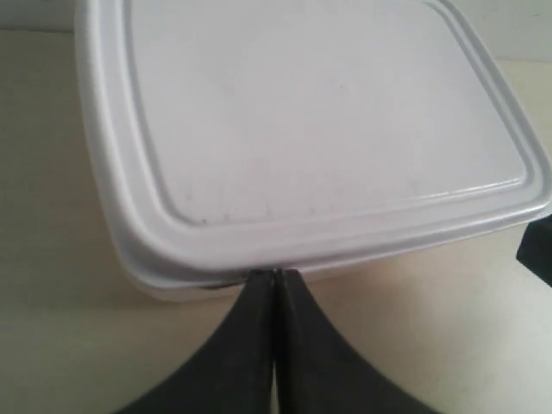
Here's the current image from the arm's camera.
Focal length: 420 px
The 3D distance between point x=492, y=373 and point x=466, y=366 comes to 16 millimeters.
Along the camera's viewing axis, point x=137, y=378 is 157 millimeters out.
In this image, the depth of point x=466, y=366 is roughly 206 millimeters.
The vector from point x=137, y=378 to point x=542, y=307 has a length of 216 millimeters.
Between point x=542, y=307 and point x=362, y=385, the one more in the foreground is point x=362, y=385.
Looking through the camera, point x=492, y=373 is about 209 millimeters away.
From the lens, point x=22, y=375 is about 146 millimeters away.
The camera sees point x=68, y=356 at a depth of 153 millimeters.
